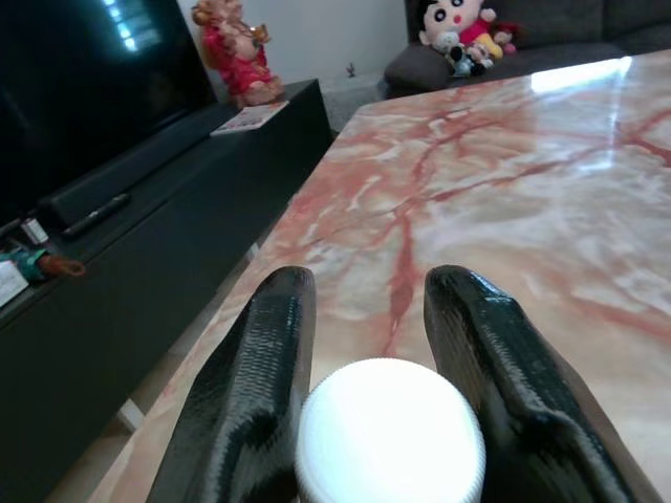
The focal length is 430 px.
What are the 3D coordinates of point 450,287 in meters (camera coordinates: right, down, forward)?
(0.023, 0.007, 0.084)

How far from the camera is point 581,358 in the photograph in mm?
217

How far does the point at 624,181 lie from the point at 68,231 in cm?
104.8

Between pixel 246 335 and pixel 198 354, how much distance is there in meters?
0.255

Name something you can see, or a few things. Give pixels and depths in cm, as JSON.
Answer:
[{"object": "white cap", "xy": [390, 430], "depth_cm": 6.0}]

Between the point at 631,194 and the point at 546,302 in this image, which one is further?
the point at 631,194

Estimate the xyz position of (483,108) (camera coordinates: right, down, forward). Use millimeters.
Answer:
(201, -194, 575)

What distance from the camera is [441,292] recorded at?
0.087 m

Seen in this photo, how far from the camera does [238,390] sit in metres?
0.057

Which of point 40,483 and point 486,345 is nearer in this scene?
point 486,345

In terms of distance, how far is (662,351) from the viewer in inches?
8.18

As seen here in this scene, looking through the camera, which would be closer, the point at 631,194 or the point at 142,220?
the point at 631,194

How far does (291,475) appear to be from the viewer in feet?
0.202

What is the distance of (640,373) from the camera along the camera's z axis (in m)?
0.201

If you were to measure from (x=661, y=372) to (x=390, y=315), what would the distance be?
146 mm

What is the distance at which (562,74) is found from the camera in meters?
0.608

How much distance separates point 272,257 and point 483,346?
1.106 ft

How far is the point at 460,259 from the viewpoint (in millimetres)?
314
